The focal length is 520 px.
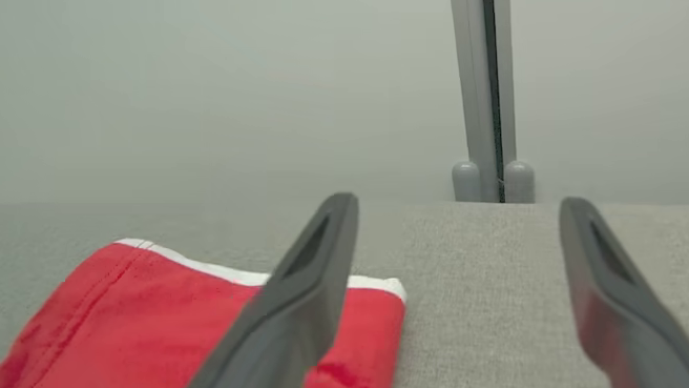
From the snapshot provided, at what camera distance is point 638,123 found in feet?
1.820

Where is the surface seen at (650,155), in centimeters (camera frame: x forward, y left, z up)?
(56.8, -37.2, 4.9)

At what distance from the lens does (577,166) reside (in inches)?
24.28

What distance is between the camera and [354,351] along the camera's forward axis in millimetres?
241

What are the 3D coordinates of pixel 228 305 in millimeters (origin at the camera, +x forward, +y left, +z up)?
(280, 57, -56)

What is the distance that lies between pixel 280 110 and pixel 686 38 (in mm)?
517

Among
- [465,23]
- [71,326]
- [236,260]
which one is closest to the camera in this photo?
[71,326]

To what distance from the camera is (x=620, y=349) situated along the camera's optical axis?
7.0cm

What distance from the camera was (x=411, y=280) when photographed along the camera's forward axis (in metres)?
0.323

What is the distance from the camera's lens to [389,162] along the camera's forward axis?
716 millimetres

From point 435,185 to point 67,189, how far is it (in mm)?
660

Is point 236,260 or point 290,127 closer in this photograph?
point 236,260

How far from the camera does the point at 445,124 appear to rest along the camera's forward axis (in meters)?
0.651

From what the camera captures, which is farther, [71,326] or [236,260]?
[236,260]

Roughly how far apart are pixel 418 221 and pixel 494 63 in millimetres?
307

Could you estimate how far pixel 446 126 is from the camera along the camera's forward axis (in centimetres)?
65.2

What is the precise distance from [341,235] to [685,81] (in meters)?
0.574

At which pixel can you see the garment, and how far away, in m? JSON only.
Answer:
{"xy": [60, 359], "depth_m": 0.248}
